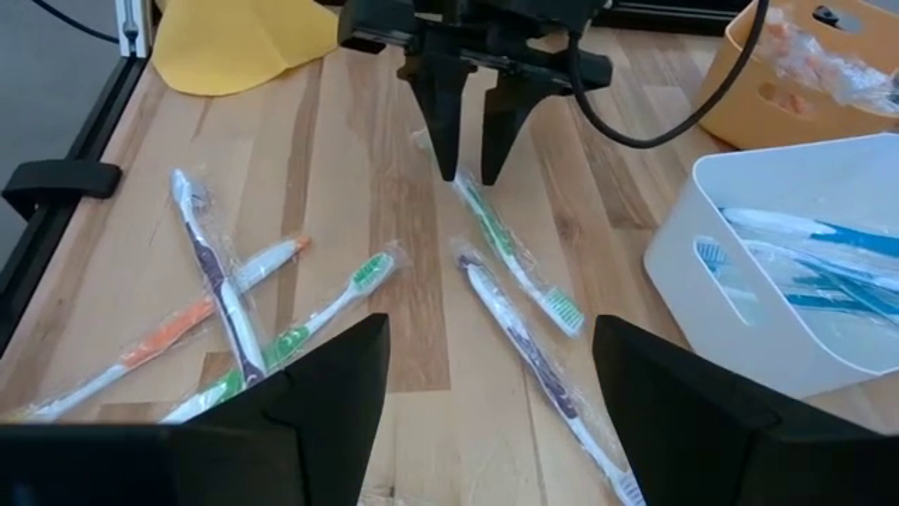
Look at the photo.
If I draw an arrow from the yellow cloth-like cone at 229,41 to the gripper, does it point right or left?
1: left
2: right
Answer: 2
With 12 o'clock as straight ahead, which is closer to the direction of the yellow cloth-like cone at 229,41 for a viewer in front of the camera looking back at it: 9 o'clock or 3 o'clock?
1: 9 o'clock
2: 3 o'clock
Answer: 2
